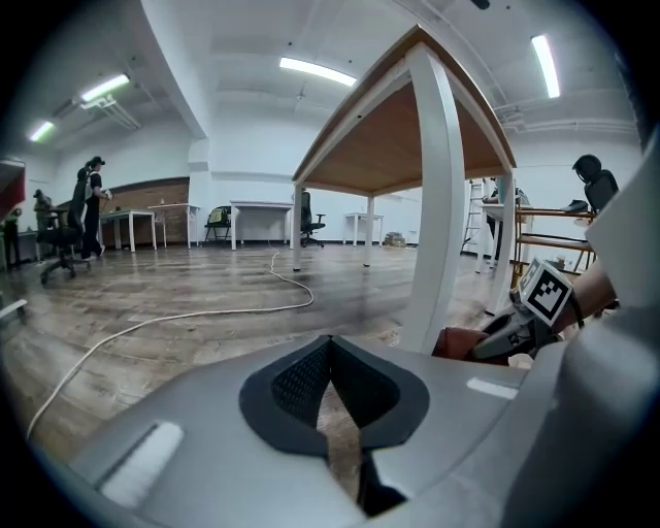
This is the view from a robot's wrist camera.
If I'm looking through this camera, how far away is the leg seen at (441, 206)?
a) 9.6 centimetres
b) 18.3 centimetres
b)
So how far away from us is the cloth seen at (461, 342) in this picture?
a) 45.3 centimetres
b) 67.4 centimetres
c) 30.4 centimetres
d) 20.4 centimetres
d)
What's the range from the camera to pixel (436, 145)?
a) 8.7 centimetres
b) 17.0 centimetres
b)
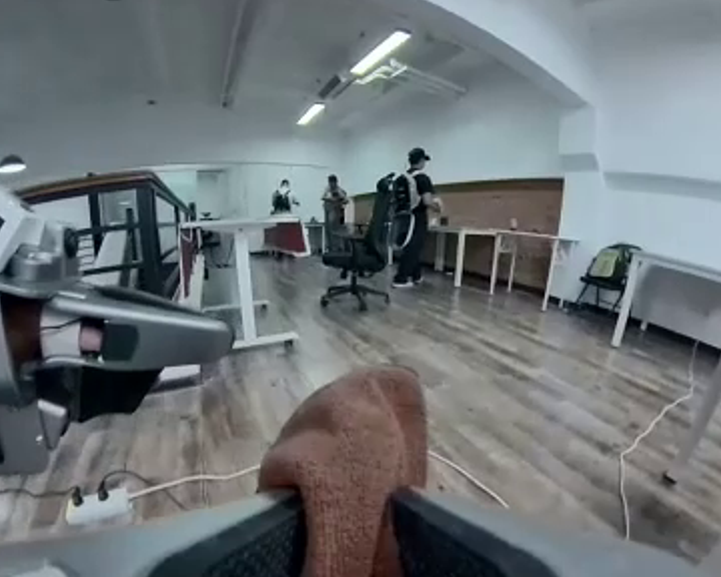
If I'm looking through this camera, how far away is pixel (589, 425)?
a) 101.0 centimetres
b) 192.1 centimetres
a)
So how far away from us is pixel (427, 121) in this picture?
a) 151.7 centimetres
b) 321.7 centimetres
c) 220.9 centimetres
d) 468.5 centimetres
d)
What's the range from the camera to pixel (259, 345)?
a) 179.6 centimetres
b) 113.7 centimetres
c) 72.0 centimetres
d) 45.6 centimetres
a)
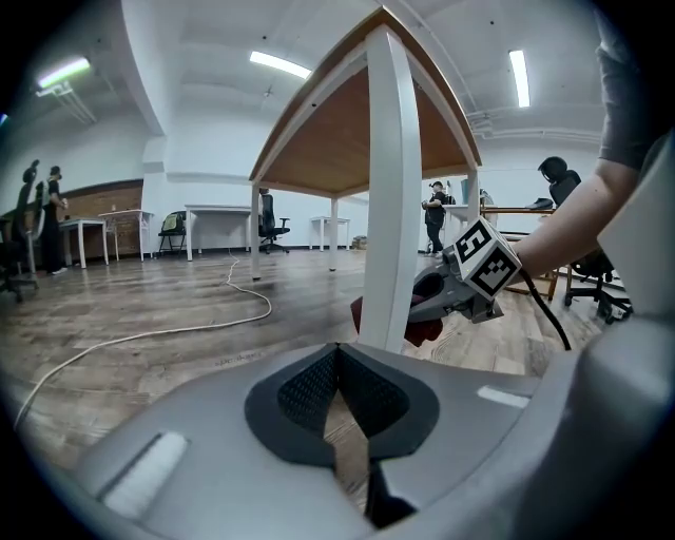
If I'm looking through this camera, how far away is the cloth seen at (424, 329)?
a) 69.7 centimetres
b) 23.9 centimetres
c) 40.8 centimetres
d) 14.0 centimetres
b)
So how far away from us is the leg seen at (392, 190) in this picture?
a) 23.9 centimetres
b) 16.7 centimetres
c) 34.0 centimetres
b)
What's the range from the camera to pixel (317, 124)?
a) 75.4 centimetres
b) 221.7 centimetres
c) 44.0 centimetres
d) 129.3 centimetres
c)
